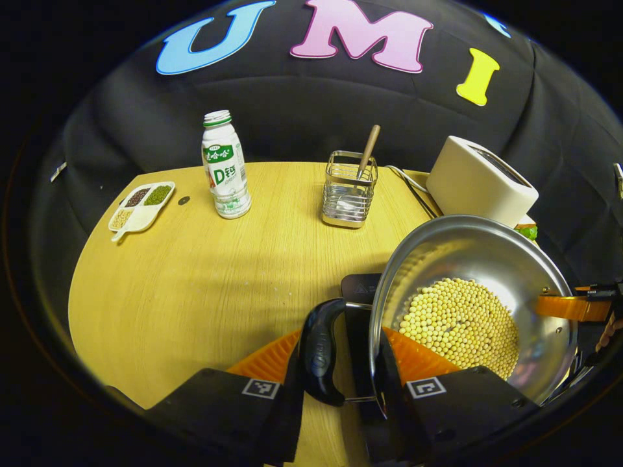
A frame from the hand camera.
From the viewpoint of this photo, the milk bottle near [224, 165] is 10.7in away.
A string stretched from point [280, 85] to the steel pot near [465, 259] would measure 23.4in.
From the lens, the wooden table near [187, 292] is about 9.7in away.
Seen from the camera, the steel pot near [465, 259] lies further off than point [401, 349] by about 4.1in.
